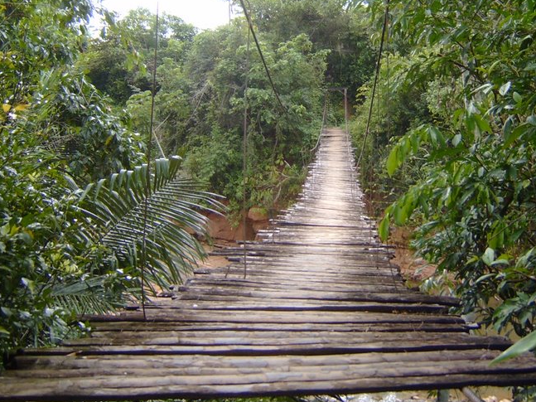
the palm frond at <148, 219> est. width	0.69 m
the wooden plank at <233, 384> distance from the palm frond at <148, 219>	1.88 m
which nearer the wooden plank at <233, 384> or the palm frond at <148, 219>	the wooden plank
